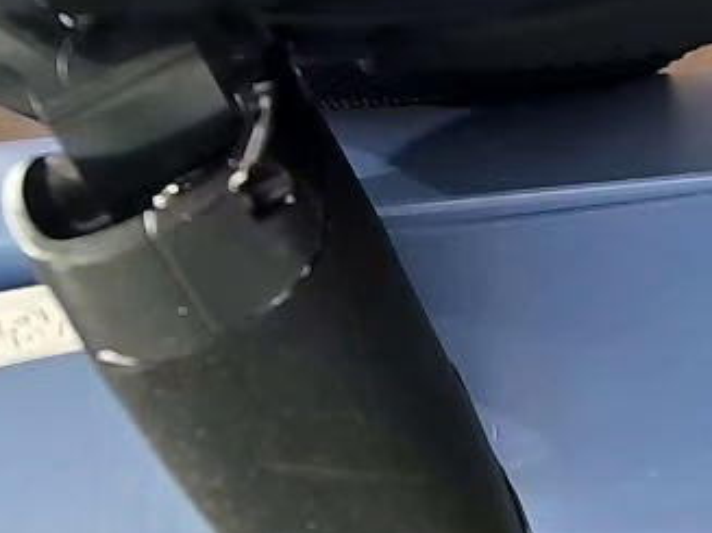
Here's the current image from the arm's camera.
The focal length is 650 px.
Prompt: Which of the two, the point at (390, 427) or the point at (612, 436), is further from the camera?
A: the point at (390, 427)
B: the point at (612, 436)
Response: B

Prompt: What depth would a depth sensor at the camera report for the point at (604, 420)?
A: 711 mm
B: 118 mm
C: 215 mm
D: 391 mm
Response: B

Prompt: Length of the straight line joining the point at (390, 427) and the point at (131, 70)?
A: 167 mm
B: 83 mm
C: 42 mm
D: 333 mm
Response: C

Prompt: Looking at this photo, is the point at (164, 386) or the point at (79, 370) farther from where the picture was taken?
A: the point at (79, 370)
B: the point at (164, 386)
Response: A

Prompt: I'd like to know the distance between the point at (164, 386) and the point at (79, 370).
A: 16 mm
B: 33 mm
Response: B

